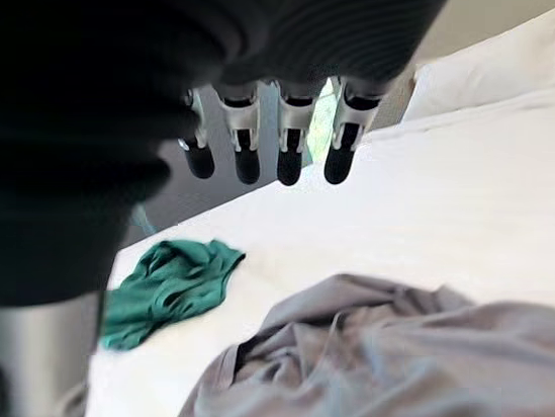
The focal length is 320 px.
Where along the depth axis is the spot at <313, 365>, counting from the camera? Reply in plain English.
19.6cm, roughly.

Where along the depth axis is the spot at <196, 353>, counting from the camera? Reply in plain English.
33.0cm, roughly.

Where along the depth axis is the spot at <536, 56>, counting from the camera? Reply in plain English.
108.2cm, roughly.

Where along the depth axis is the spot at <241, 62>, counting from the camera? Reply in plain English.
8.3cm, roughly.

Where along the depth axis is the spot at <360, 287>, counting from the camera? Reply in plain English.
27.2cm, roughly.

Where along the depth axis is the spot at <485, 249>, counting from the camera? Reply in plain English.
34.4cm, roughly.

